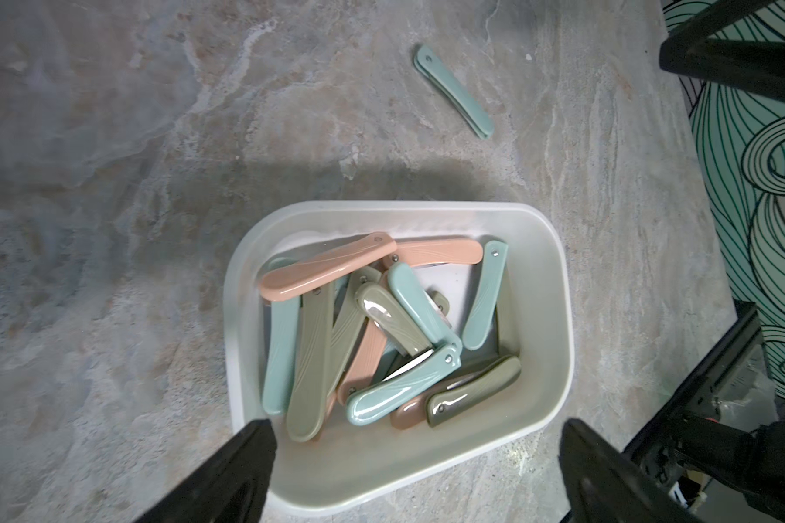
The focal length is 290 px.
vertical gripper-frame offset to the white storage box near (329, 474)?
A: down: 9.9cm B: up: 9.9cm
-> A
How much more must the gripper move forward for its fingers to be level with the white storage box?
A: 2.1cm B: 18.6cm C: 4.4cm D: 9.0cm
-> C
